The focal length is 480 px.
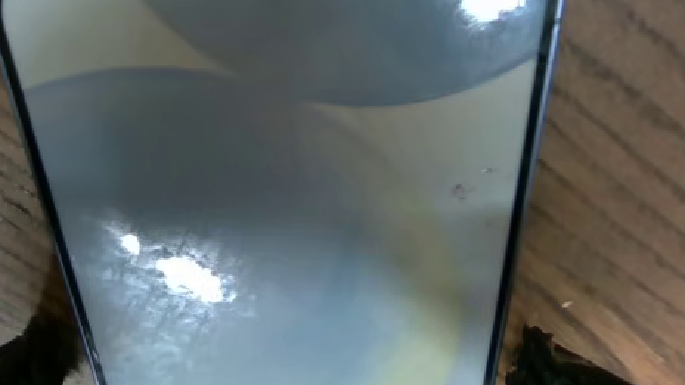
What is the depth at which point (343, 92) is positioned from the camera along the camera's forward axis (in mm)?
68

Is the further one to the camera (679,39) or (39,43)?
(679,39)

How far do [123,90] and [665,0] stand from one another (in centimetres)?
8.3

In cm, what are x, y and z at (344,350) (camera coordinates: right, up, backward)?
(0.0, -2.9, -8.8)

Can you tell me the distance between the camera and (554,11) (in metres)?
0.067

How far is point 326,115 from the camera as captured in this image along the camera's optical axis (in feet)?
0.227

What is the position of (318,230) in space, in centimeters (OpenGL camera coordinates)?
(-0.4, -0.6, -7.7)

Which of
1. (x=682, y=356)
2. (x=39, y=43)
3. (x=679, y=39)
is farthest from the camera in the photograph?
(x=682, y=356)

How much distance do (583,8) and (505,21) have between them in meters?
0.019

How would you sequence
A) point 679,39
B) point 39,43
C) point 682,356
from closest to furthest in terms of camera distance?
1. point 39,43
2. point 679,39
3. point 682,356

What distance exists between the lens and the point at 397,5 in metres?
0.064

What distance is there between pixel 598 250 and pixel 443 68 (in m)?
0.053

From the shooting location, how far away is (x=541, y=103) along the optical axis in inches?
2.86

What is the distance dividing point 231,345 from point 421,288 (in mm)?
36

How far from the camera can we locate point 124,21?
0.200 ft

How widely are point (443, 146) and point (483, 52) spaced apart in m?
0.014

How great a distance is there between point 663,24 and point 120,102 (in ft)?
0.275

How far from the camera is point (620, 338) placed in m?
0.107

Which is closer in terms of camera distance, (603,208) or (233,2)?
(233,2)

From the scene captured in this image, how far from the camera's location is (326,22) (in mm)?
64

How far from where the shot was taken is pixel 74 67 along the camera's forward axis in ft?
0.205

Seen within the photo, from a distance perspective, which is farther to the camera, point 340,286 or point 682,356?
point 682,356

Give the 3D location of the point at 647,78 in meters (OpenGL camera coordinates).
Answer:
(0.050, 0.019, -0.083)
